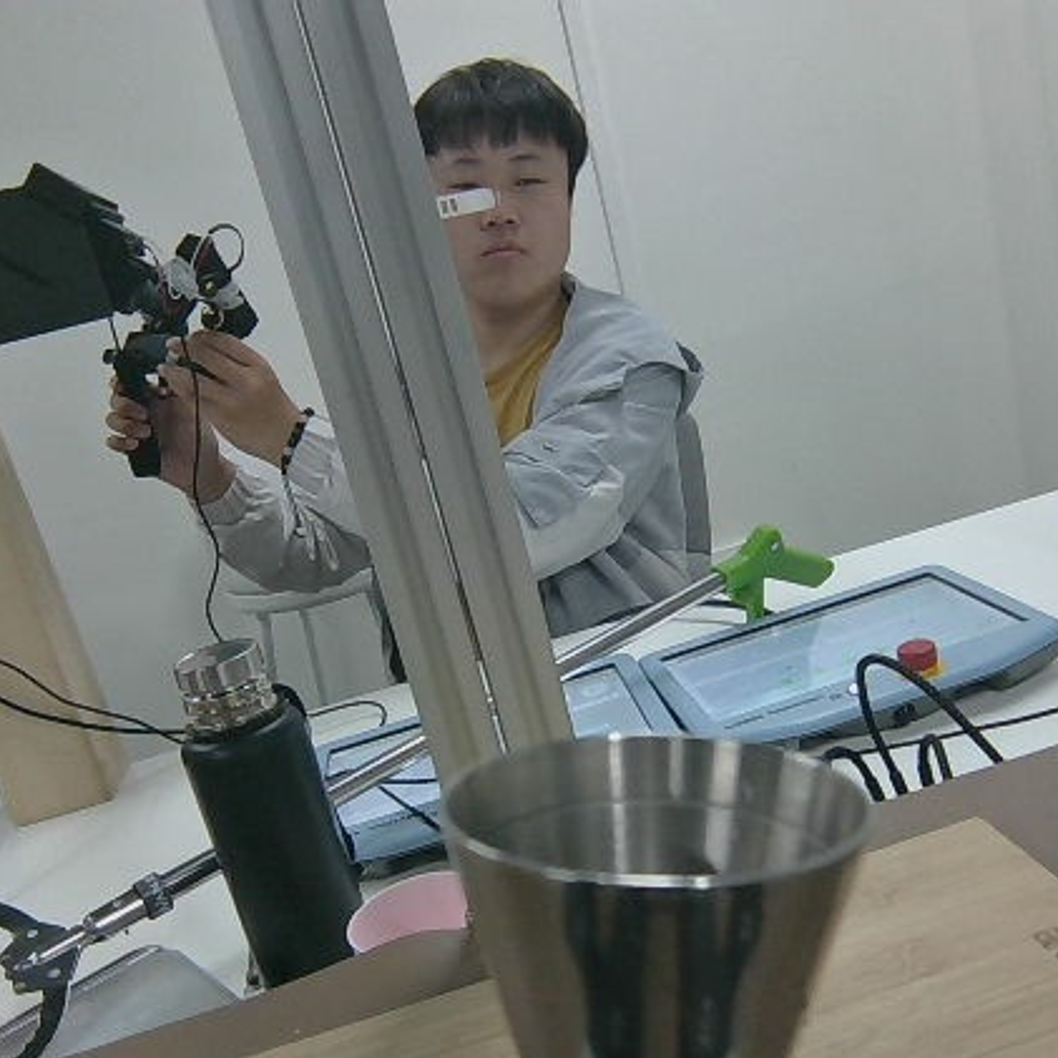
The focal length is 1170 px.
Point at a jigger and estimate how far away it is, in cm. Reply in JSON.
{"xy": [657, 880], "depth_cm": 11.2}
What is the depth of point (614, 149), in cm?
233.3
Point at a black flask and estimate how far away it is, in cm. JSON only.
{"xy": [290, 868], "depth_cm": 65.8}
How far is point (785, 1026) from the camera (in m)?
0.119
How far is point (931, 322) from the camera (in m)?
2.552
